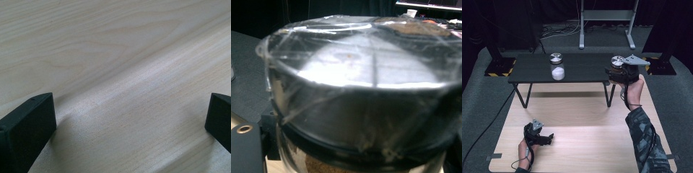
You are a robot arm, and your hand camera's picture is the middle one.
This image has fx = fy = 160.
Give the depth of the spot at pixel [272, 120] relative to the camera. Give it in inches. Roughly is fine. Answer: It's about 3 in away.
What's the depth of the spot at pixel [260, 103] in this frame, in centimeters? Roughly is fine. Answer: Somewhere near 21 cm.
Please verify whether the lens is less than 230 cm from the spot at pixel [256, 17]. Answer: Yep
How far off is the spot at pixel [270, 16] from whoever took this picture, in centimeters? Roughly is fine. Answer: 138 cm from the camera.
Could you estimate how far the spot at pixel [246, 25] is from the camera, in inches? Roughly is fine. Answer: That's 46 in.
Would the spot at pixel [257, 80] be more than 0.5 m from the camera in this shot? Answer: Nope
